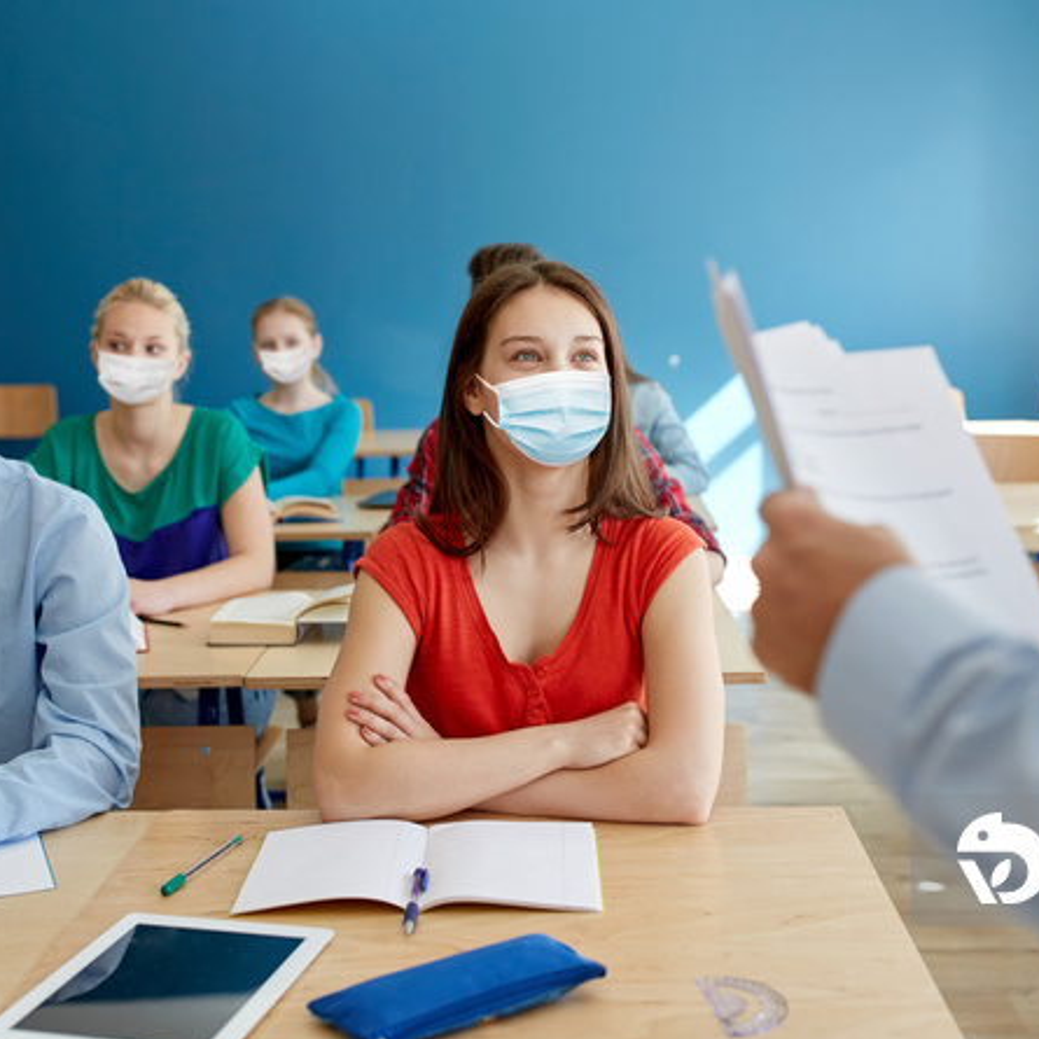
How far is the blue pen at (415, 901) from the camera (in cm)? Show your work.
Edge pixels: (423, 866), (408, 934)
Real span across the line of sight ≈ 7.3 cm
Span in pixels = √((423 - 408)² + (934 - 866)²) = 70 px
Focal length ≈ 1270 px
Depth = focal length · real span / span in pixels = 1270 · 7.3 / 70 = 132.4 cm
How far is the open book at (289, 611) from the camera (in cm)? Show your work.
Edge pixels: (212, 618), (347, 606)
Real span across the line of sight ≈ 27.5 cm
Span in pixels = √((347 - 212)² + (618 - 606)²) = 136 px
Depth = focal length · real span / span in pixels = 1270 · 27.5 / 136 = 256.8 cm
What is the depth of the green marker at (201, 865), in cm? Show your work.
Edge pixels: (161, 895), (241, 835)
Real span across the line of sight ≈ 11.1 cm
Span in pixels = √((241 - 161)² + (895 - 835)²) = 100 px
Depth = focal length · real span / span in pixels = 1270 · 11.1 / 100 = 141.0 cm
